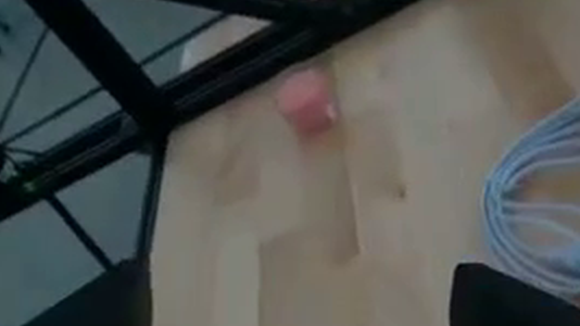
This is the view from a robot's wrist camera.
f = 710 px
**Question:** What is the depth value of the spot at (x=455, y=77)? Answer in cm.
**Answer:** 59.8

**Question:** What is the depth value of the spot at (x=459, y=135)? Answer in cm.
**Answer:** 54.7

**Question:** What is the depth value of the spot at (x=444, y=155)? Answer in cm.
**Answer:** 54.2

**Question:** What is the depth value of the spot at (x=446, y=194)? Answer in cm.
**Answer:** 51.2

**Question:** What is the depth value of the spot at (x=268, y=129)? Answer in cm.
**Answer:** 69.8

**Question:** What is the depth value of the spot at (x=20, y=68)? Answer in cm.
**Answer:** 418.6

